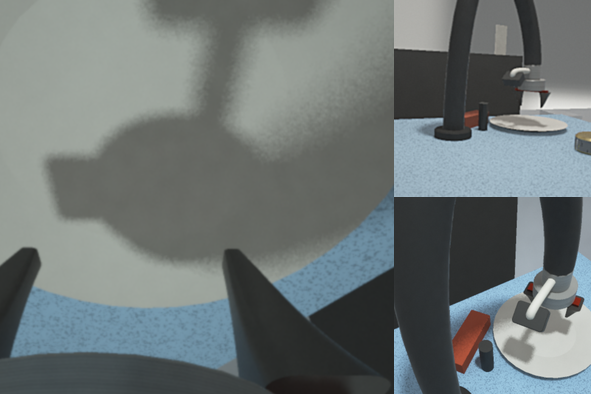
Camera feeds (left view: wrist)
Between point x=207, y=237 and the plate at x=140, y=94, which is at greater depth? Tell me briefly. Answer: Point x=207, y=237 lies farther out.
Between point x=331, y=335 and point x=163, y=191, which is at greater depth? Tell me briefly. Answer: Point x=331, y=335 lies farther out.
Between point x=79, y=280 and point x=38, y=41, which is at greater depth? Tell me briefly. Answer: Point x=79, y=280 lies farther out.
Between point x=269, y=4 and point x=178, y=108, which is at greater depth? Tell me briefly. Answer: Point x=178, y=108 lies farther out.
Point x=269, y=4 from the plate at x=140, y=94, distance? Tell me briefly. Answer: My estimate is 5 centimeters.
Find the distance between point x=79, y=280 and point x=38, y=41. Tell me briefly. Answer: Close to 13 centimeters.
